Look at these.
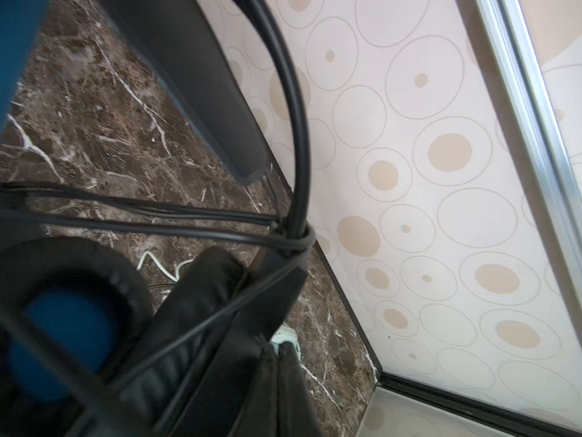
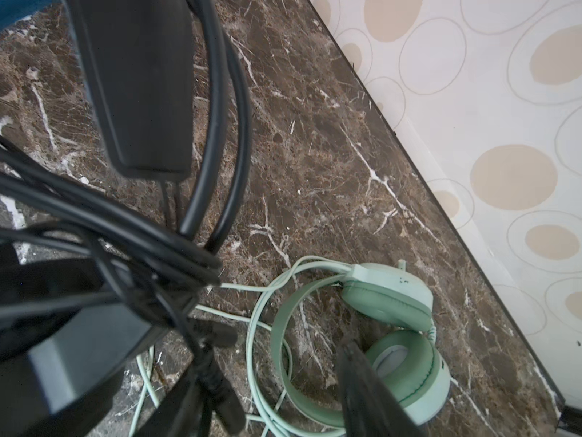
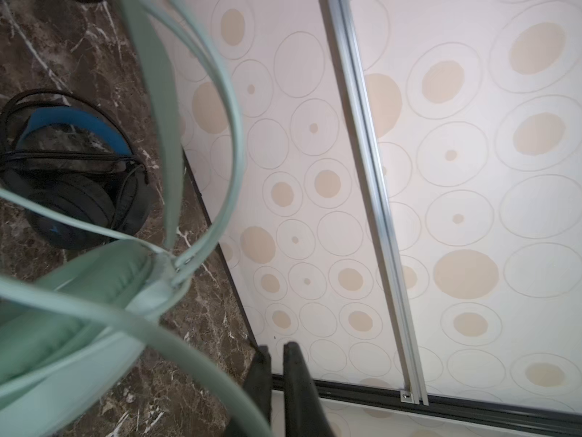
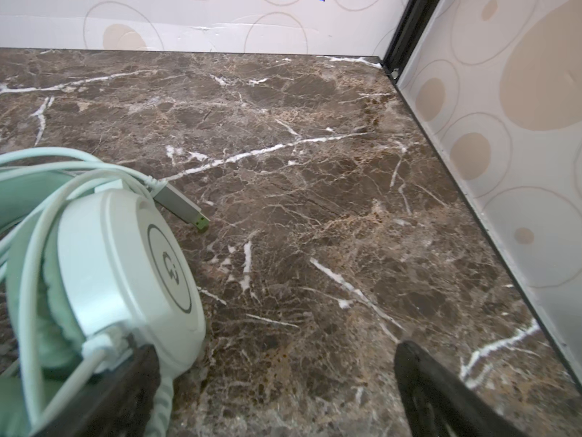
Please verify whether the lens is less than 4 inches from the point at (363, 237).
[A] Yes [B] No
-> [B]
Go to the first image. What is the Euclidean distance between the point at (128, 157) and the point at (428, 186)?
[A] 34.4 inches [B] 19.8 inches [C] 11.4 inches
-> [B]
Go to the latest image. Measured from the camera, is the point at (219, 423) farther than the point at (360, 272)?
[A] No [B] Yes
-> [A]
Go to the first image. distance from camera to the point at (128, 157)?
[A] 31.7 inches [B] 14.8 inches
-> [B]
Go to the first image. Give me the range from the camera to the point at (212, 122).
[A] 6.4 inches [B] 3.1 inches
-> [B]
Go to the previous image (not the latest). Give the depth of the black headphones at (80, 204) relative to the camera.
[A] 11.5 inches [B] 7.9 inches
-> [A]
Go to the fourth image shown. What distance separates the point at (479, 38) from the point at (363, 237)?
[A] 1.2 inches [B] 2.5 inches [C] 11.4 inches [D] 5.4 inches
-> [C]
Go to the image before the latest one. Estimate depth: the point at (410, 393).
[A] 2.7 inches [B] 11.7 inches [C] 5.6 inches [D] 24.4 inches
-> [D]
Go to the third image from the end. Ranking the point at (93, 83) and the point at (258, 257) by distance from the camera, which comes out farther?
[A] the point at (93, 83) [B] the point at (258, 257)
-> [B]
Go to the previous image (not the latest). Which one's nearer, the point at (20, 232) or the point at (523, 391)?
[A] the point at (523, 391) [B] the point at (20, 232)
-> [B]
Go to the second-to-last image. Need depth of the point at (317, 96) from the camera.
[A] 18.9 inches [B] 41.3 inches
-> [A]
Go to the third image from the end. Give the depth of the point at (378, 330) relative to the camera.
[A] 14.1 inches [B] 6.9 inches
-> [A]
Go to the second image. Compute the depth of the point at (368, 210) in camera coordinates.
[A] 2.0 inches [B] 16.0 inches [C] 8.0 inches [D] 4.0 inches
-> [B]
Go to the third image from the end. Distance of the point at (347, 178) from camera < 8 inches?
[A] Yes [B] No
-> [B]
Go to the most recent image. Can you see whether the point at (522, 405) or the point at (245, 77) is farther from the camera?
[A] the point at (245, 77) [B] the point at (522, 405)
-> [A]
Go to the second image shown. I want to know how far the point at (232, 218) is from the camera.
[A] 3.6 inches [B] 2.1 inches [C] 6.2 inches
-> [A]
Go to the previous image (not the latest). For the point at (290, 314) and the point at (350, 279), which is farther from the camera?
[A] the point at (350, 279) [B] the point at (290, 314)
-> [B]
